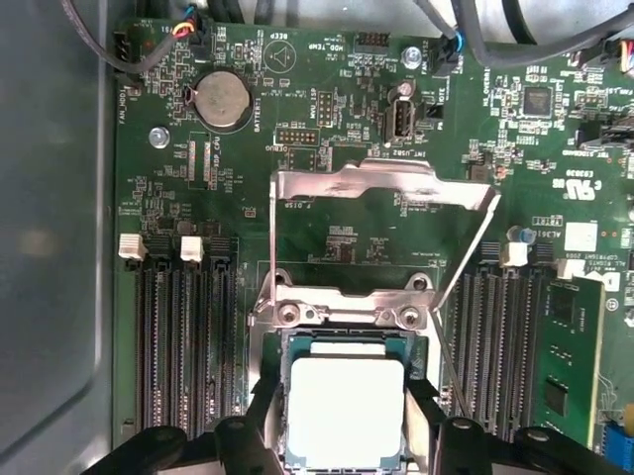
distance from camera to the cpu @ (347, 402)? about 14.8 cm
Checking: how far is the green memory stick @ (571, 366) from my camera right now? about 13.9 cm
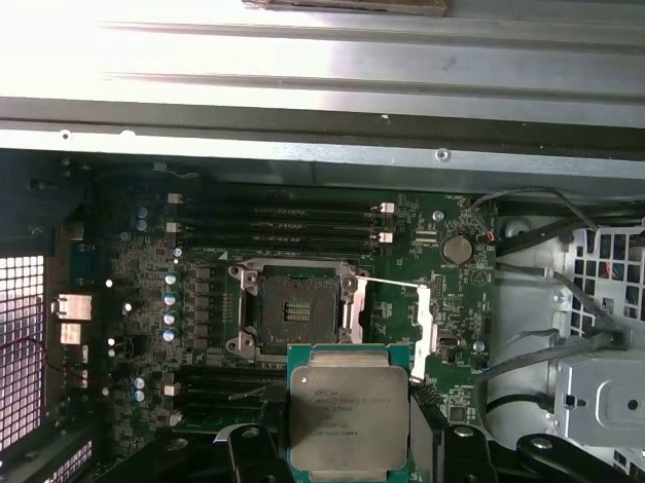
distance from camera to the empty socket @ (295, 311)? about 29.8 cm
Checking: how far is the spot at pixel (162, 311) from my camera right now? about 30.1 cm
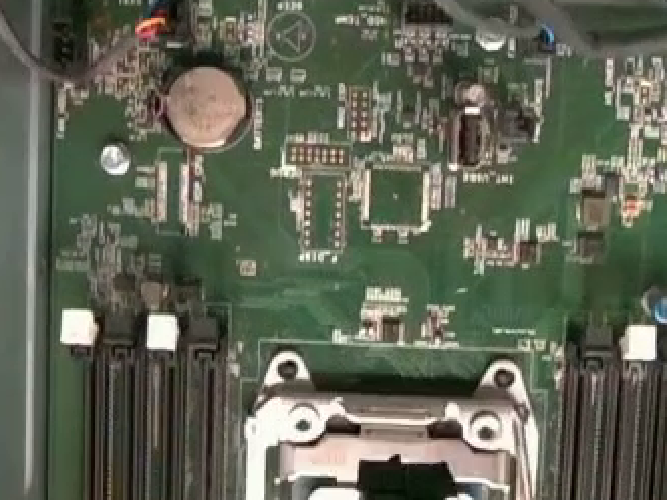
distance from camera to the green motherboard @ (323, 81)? about 20.4 cm
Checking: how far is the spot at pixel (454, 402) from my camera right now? about 20.9 cm
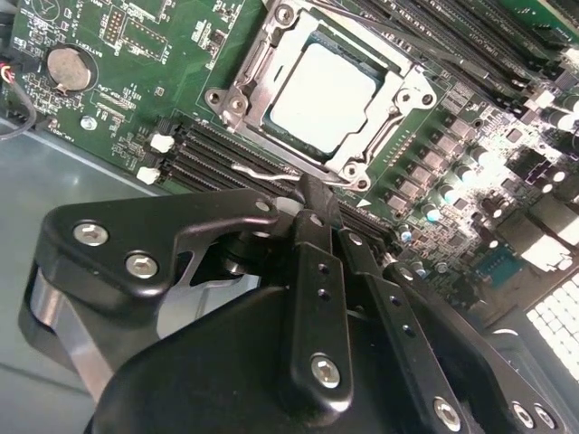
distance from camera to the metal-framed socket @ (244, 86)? about 17.9 cm
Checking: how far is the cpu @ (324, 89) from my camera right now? about 17.6 cm
